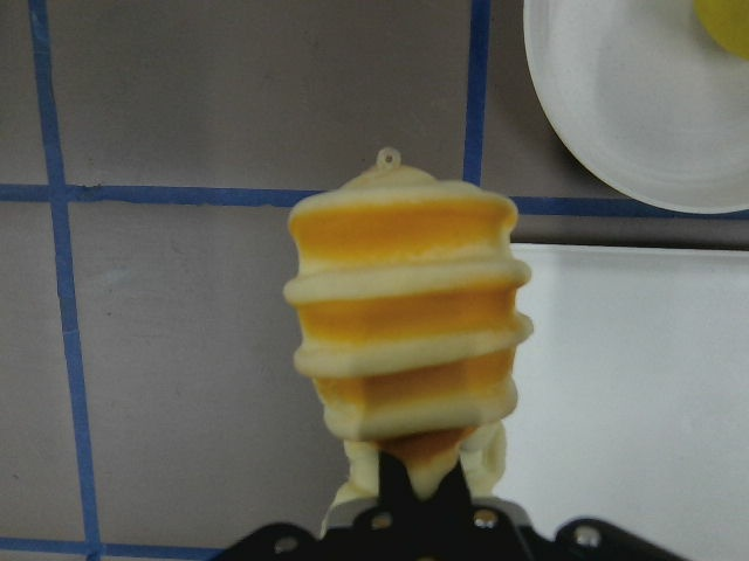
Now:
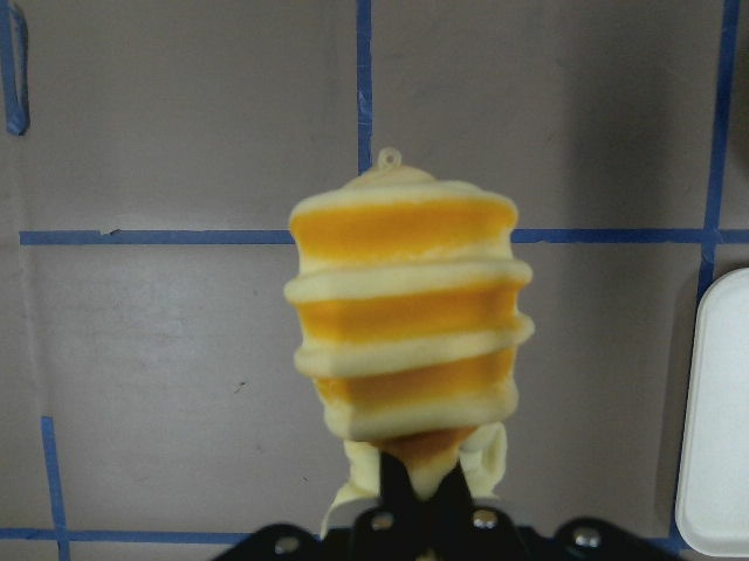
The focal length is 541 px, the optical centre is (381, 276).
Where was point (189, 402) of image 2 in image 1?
out of view
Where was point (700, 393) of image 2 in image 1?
hidden
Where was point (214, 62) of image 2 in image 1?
out of view
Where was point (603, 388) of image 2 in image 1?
hidden
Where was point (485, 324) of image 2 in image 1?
moved
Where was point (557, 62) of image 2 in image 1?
out of view
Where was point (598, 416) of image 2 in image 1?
hidden
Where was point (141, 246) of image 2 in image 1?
out of view
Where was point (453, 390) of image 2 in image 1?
moved
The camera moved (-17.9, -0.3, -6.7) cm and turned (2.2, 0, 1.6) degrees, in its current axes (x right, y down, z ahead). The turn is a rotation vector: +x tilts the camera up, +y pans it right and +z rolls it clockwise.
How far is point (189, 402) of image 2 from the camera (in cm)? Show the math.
Match in image 1: out of view, so can't triangulate
Depth by eye: about 40.7 cm
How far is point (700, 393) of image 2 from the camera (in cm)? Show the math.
Match in image 1: hidden, so can't triangulate
Depth by eye: about 39.4 cm
